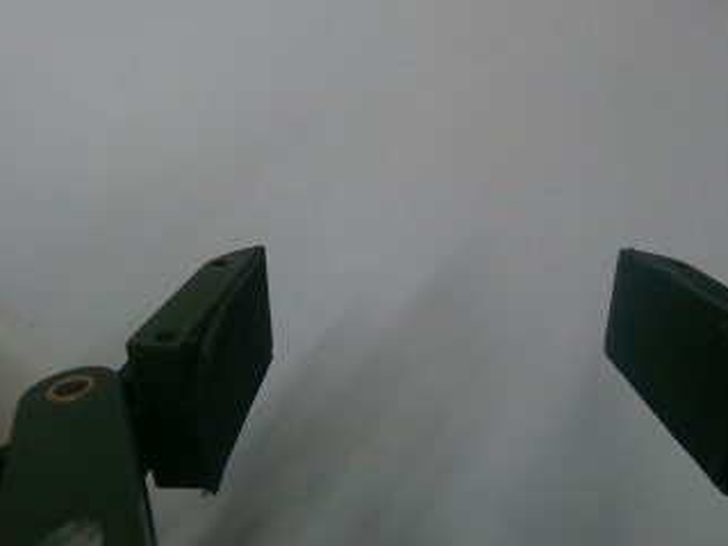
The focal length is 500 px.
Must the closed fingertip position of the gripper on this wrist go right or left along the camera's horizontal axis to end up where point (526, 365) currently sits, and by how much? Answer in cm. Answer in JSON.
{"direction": "right", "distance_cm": 3.0}

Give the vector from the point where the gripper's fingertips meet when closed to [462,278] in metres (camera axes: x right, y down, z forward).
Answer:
(0.014, 0.000, 0.036)

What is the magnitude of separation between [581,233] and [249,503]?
0.412ft

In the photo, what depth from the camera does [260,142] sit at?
164mm

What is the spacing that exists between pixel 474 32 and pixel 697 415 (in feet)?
0.563

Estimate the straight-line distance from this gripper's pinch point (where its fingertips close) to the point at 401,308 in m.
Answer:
0.032

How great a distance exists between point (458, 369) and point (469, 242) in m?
0.041

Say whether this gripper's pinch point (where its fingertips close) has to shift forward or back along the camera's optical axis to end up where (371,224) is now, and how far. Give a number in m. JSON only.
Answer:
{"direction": "forward", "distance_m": 0.042}

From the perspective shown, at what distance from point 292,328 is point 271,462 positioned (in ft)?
0.114

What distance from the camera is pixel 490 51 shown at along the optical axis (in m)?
0.193

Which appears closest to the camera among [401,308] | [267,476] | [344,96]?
[267,476]

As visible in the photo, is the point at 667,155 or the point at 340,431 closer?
the point at 340,431

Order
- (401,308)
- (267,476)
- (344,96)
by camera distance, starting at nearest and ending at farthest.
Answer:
(267,476) < (401,308) < (344,96)

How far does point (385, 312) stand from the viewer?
14.0 cm

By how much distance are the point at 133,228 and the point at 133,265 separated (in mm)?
12

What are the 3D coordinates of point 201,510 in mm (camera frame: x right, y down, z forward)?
(-37, 55, 115)

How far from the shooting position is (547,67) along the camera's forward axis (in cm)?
19.2

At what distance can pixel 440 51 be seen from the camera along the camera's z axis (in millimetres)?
191

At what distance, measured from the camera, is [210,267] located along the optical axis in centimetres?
8.9

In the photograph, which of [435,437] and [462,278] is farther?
[462,278]

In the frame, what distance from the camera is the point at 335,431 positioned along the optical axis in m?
0.125

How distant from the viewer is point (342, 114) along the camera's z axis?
172 mm

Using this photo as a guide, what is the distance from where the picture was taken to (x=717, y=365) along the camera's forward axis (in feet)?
0.231

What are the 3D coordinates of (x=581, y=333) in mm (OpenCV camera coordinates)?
(64, 18, 142)

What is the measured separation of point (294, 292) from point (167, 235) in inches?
1.63

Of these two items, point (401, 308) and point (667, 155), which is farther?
point (667, 155)

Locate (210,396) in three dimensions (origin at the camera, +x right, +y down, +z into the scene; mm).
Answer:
(-22, 18, 72)
